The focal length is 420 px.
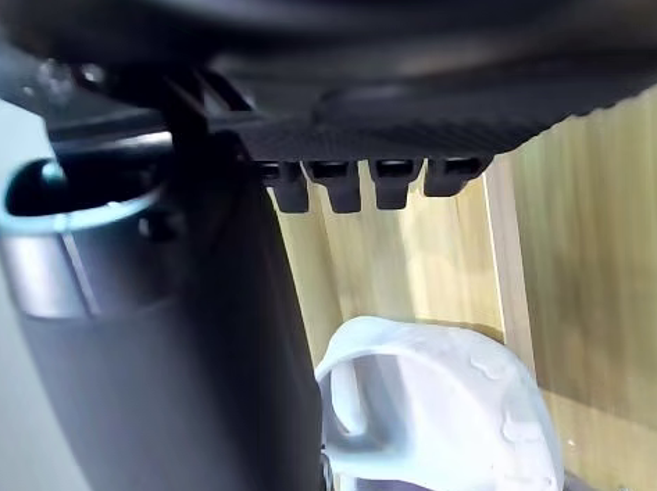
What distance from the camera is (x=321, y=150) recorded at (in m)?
0.067

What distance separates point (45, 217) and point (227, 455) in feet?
0.126

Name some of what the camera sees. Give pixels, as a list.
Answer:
- grey slipper (447,419)

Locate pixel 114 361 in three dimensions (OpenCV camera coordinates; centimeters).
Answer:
(-2.7, 1.5, 5.2)

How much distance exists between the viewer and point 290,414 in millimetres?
64

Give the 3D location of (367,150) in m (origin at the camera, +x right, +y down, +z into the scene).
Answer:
(0.006, -0.015, 0.067)

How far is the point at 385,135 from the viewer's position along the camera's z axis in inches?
2.39

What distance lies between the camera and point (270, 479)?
0.060 meters

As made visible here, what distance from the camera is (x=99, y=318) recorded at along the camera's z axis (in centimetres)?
5.1

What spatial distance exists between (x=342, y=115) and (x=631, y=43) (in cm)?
3.4

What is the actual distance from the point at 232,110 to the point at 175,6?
0.043ft

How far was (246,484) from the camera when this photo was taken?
2.30 inches

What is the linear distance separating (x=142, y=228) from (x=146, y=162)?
0.40 inches

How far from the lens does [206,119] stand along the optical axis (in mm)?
56

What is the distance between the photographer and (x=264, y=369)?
61 mm
